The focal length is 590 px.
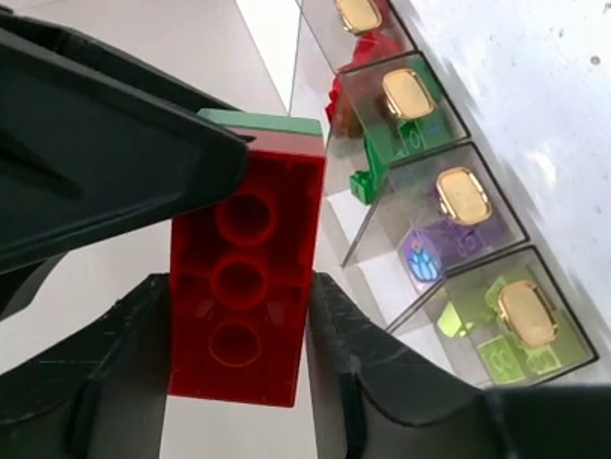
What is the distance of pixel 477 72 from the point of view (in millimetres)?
379

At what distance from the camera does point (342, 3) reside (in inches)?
16.95

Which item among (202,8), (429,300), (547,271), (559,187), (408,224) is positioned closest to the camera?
(559,187)

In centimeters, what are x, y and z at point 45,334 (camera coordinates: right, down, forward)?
(-30.7, 12.5, 67.5)

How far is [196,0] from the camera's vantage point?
35.30 inches

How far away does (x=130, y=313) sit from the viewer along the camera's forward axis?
112 millimetres

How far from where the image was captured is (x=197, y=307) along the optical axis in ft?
0.43

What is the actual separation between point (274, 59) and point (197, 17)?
17.0 cm

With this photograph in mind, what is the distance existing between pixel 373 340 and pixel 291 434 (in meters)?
0.61

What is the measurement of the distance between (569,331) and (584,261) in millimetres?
49

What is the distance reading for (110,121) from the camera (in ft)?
0.37

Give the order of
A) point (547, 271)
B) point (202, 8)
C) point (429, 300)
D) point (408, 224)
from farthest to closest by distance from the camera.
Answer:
point (202, 8), point (408, 224), point (429, 300), point (547, 271)

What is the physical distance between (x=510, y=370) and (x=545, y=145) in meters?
0.17

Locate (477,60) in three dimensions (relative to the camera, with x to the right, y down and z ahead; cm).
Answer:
(10.7, -10.5, 37.5)

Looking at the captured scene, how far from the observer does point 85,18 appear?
857 millimetres

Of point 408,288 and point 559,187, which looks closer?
point 559,187

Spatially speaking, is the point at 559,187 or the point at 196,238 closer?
the point at 196,238

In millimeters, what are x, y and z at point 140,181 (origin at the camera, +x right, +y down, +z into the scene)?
(-33, -10, 115)

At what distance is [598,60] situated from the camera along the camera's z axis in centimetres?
28.6

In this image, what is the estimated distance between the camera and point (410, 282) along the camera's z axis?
60.8cm

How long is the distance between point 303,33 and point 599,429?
0.48 metres

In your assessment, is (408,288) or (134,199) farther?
(408,288)

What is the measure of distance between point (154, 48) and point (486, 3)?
24.29 inches
